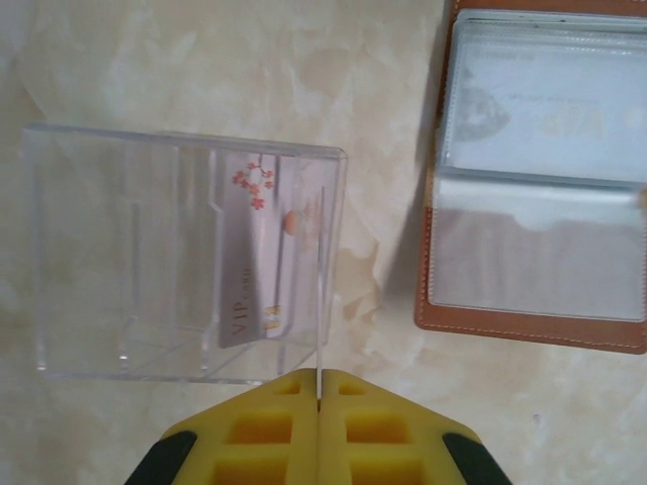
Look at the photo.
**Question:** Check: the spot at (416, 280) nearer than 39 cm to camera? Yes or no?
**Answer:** Yes.

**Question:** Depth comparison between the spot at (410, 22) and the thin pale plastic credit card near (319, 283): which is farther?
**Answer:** The thin pale plastic credit card near (319, 283).

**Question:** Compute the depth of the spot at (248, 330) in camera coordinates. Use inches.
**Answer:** Roughly 7.1 in.

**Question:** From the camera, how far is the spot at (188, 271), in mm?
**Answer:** Roughly 216 mm.

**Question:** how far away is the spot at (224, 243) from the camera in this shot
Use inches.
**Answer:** Roughly 6.4 in.

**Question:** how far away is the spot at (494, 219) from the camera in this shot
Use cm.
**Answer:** Roughly 18.4 cm.

